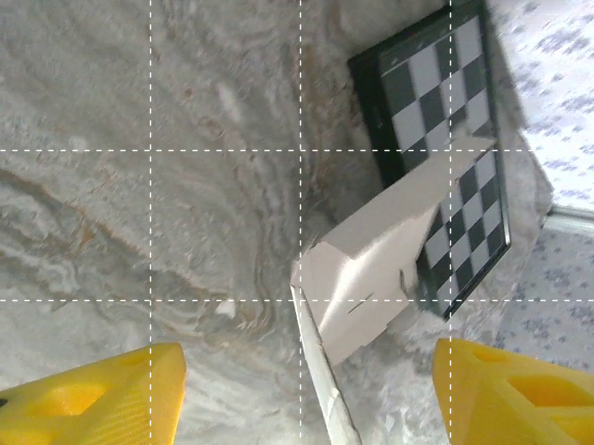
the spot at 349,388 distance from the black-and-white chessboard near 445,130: 33.8 cm
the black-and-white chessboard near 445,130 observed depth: 40.5 cm
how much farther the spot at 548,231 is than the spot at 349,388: 33.6 cm
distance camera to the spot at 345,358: 45.0 cm
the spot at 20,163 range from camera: 22.4 cm
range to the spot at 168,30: 25.7 cm
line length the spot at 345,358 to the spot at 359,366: 3.4 cm
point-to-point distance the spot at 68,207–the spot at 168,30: 14.2 cm
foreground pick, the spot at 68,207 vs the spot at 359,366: the spot at 68,207
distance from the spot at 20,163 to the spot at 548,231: 92.9 cm
